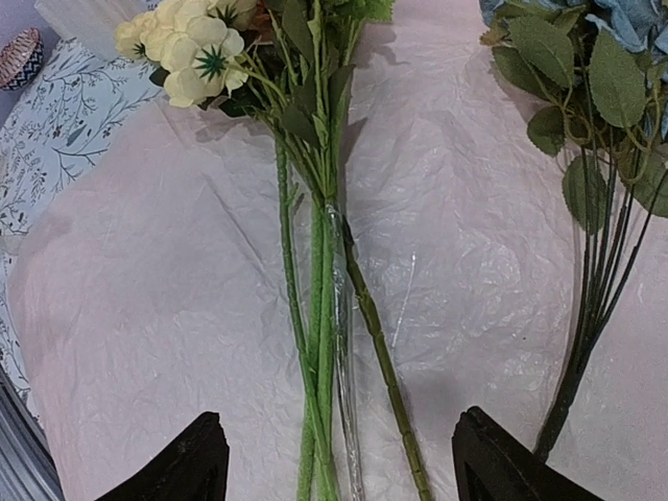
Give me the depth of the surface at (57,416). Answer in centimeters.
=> 20.5
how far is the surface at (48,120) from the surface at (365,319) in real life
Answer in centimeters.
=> 44.1
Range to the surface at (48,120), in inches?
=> 12.5
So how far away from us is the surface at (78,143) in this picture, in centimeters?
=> 28.3
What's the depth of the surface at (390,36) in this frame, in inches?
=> 8.9
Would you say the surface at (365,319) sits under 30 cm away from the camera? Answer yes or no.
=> Yes.
